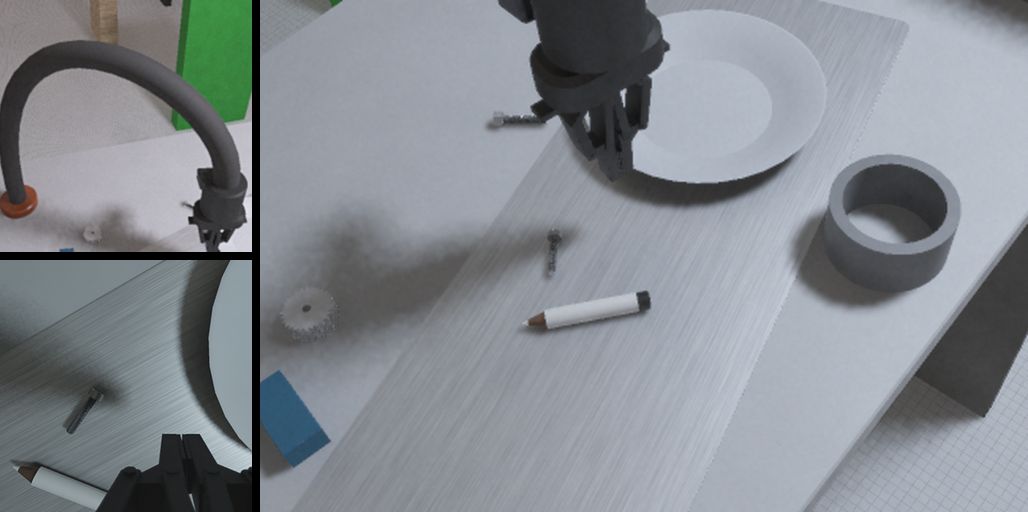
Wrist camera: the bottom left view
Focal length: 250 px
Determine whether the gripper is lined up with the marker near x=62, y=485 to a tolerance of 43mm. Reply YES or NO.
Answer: NO.
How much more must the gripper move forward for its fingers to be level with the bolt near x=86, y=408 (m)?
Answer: The bolt near x=86, y=408 lies ahead of the gripper tips, along the gripper axis, by 0.051m.
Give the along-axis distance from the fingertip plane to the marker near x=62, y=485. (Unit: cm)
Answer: Only counting the approach direction, the marker near x=62, y=485 is forward of the fingertip plane by 4.6cm.
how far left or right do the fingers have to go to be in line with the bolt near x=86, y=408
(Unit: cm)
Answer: The left-right offset of the bolt near x=86, y=408 with respect to the end effector is 6.3cm left.
